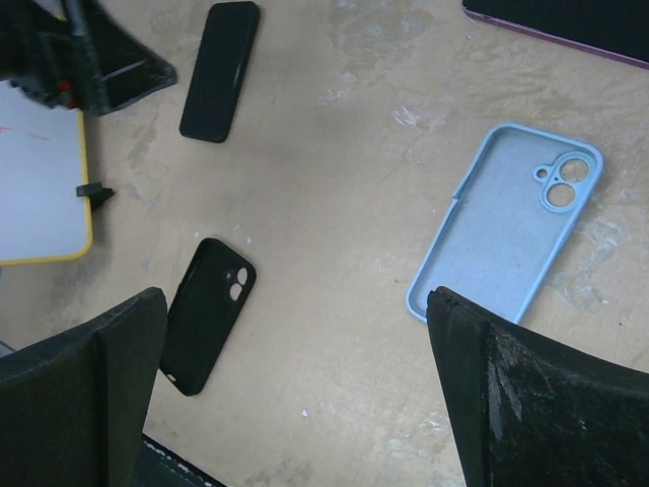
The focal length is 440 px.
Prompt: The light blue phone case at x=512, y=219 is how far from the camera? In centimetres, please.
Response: Depth: 30.8 cm.

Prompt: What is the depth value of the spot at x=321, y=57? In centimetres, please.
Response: Roughly 40.4 cm from the viewpoint.

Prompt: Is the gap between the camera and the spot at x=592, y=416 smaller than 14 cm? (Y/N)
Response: Y.

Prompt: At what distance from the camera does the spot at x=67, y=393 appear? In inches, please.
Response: 3.2 in.

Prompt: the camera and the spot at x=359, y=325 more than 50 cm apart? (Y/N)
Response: N.

